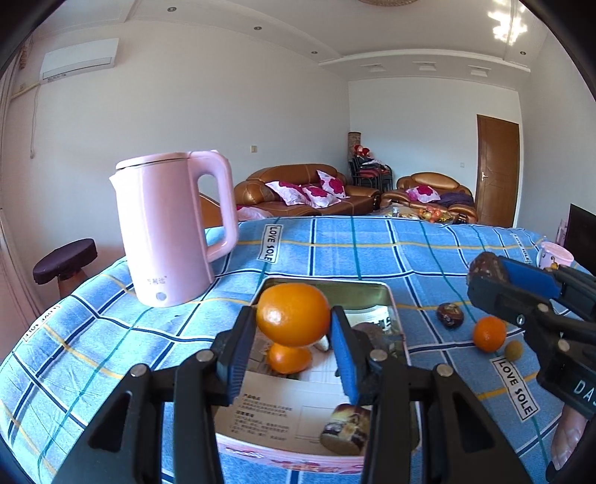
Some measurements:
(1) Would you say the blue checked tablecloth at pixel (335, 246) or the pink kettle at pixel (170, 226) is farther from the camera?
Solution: The more distant is the blue checked tablecloth.
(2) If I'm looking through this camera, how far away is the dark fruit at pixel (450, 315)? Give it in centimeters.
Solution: 22.6 centimeters.
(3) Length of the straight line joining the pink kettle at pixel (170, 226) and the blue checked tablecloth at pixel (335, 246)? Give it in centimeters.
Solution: Just about 28.0 centimeters.
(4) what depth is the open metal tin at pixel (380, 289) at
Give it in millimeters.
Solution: Around 253 millimeters.
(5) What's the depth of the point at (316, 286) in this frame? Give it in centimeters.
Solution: Around 27.6 centimeters.
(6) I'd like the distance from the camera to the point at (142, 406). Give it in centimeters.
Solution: That's 4.7 centimeters.
